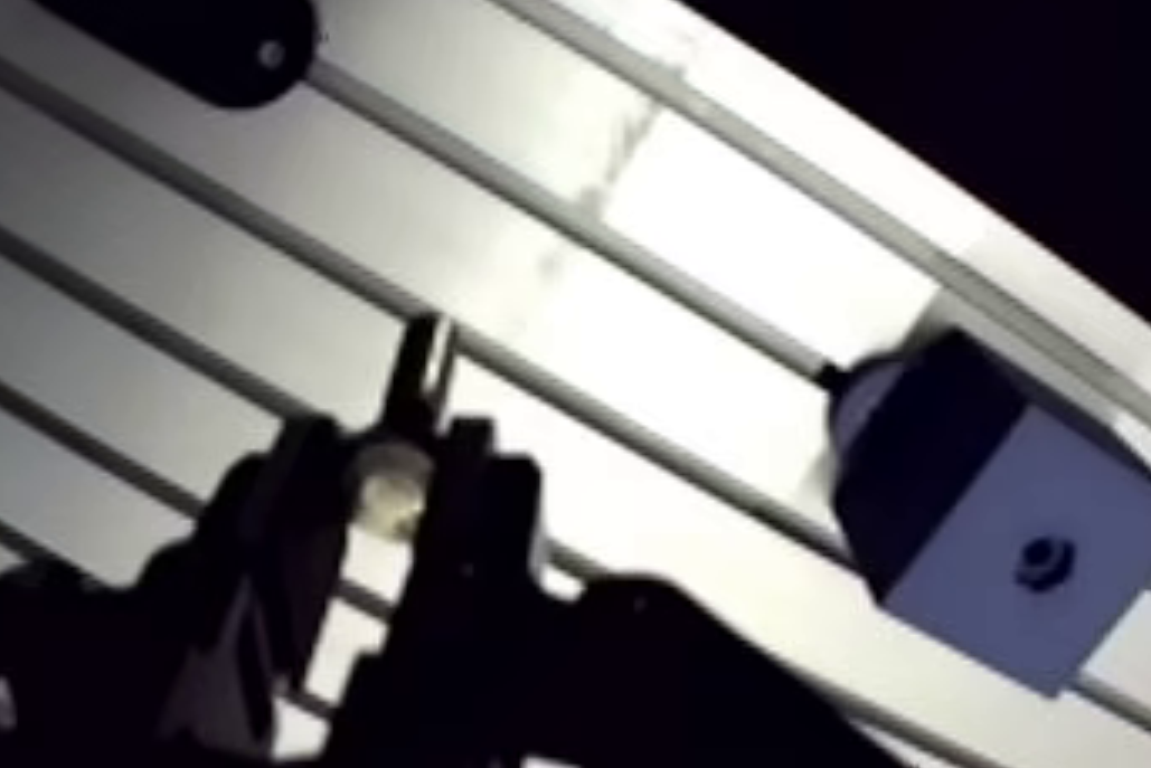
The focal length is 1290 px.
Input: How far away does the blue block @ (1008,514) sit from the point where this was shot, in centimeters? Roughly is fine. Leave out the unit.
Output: 35
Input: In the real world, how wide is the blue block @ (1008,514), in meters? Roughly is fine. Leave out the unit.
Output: 0.08
